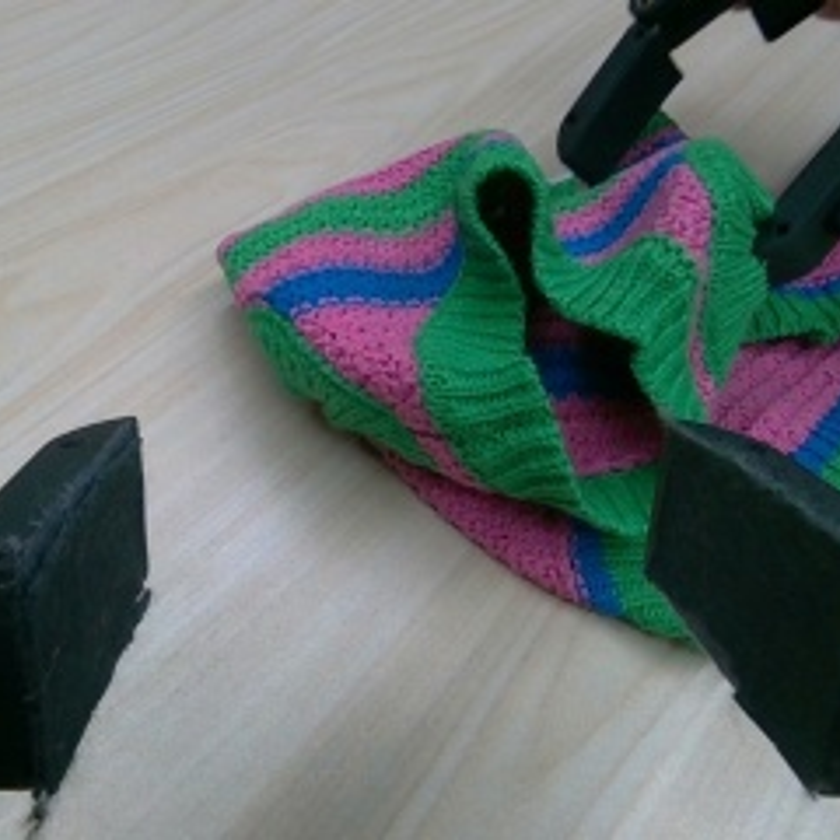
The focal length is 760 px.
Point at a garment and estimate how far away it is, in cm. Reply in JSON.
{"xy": [505, 313], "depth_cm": 16.6}
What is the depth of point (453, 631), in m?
0.164
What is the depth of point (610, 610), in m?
0.165
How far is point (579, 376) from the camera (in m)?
0.188
